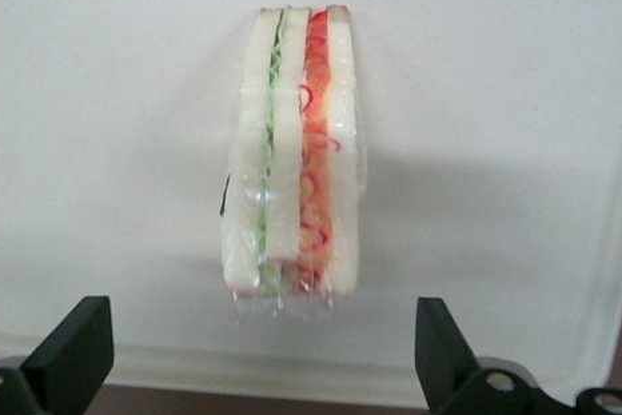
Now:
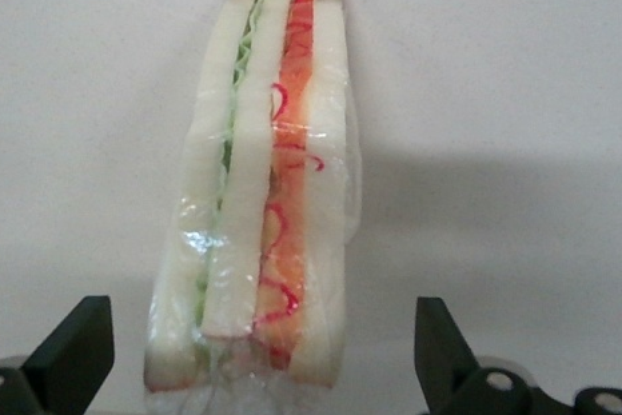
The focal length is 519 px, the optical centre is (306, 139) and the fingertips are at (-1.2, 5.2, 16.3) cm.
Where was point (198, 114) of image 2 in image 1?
[245, 105]
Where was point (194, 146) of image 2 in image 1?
[245, 129]
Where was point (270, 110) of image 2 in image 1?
[299, 104]
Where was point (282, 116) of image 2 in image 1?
[309, 110]
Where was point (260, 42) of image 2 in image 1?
[287, 51]
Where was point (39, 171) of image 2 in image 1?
[93, 145]
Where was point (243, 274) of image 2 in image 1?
[289, 219]
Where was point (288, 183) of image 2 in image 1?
[316, 158]
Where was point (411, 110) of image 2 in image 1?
[398, 108]
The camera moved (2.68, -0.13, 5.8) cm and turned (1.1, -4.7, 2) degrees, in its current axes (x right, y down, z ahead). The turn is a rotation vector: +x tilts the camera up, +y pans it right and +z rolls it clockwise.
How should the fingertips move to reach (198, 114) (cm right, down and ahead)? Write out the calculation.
In image 1: (245, 105)
Lens distortion: small
With the camera's turn undone = (245, 105) rotated by (-1.1, 4.7, -2) degrees = (287, 117)
Parallax in x = 287 - 198 = 89 px
Pixels from centre = 287 - 306 = -19 px
Depth = (focal length · move right - pixels from centre · move ahead) / parallax = (519 · 2.68 - (-19) · 5.8) / 89 = (1390.92 - (-110.2)) / 89 = 1501.12 / 89 = 16.9 cm
Right of the camera = (x - centre x) · depth / focal length = (198 - 306) · 16.9 / 519 = -3.5 cm
Down from the camera = (y - centre y) · depth / focal length = (114 - 139) · 16.9 / 519 = -0.8 cm
From the fingertips = (right, down, depth) - fingertips = (-3.5, -0.8, 16.9) - (-1.2, 5.2, 16.3) = (-2.3, -6.0, 0.6) cm
Is that point where the fingertips would close? no
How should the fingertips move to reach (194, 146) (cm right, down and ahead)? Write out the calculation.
In image 1: (245, 129)
Lens distortion: small
With the camera's turn undone = (245, 129) rotated by (-1.1, 4.7, -2) degrees = (288, 140)
Parallax in x = 288 - 194 = 94 px
Pixels from centre = 288 - 306 = -18 px
Depth = (focal length · move right - pixels from centre · move ahead) / parallax = (519 · 2.68 - (-18) · 5.8) / 94 = (1390.92 - (-104.4)) / 94 = 1495.32 / 94 = 15.9 cm
Right of the camera = (x - centre x) · depth / focal length = (194 - 306) · 15.9 / 519 = -3.4 cm
Down from the camera = (y - centre y) · depth / focal length = (146 - 139) · 15.9 / 519 = 0.2 cm
From the fingertips = (right, down, depth) - fingertips = (-3.4, 0.2, 15.9) - (-1.2, 5.2, 16.3) = (-2.2, -5.0, -0.4) cm
Is that point where the fingertips would close? no
